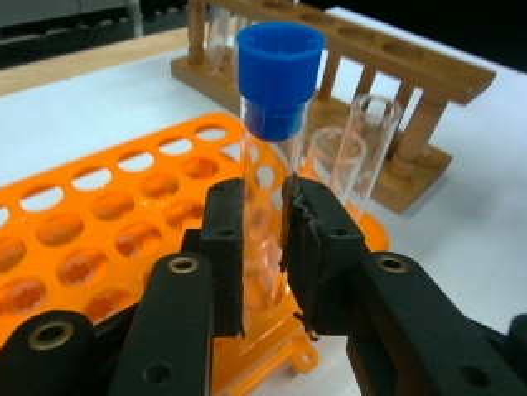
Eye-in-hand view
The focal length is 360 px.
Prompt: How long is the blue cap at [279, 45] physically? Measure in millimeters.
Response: 19 millimeters

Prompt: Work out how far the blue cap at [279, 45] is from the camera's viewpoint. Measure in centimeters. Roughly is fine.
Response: 6 centimeters

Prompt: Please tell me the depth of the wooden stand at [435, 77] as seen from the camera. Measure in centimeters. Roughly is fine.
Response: 18 centimeters

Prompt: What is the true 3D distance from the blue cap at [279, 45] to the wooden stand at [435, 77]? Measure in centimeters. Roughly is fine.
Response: 15 centimeters

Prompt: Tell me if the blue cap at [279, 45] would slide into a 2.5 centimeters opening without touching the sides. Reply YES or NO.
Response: YES

